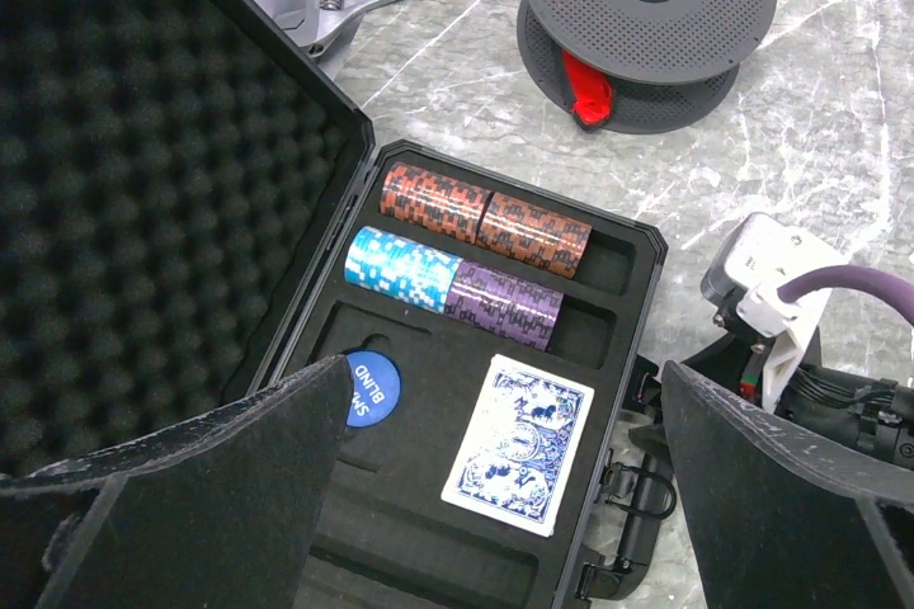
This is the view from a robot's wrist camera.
If the gripper were to line up with the blue disc, would it shift left or right?

Left

Say whether the blue-backed card deck is less than 10 in from the pincer tips. Return a boolean.

True

